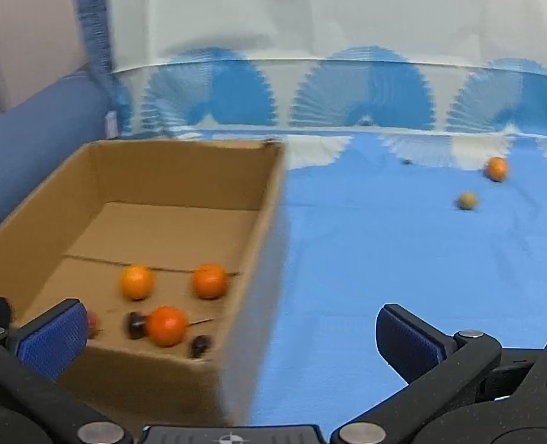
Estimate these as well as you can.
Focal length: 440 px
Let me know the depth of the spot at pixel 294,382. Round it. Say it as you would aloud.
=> Forty centimetres.
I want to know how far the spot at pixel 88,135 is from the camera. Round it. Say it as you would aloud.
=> Seventy-one centimetres.
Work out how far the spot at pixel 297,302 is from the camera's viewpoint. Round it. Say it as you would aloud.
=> Forty-nine centimetres.
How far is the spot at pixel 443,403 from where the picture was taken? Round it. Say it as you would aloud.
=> Seven centimetres.
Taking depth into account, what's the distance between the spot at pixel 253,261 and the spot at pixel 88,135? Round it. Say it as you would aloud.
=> Fifty centimetres.
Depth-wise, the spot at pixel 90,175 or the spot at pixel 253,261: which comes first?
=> The spot at pixel 253,261.
